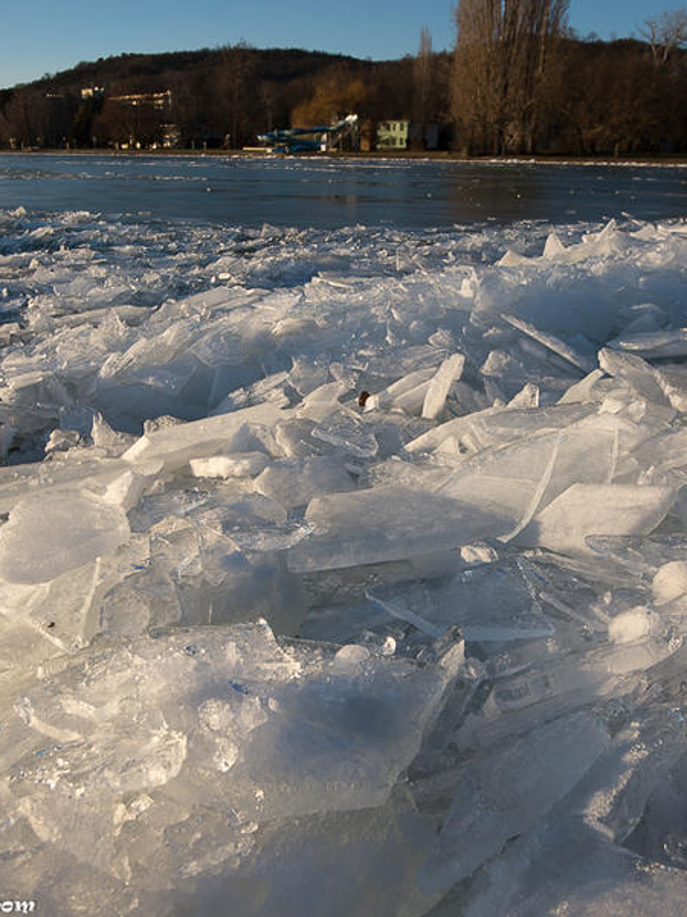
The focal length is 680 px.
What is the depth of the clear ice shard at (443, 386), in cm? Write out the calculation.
Opposite edges: (459, 353), (423, 419)
True span ≈ 19.4 cm
Apparent span = √((459 − 423)² + (419 − 353)²) = 75 px
Distance from the camera = focal length × true span ÷ apparent span = 680 × 19.4 ÷ 75 = 175.9 cm
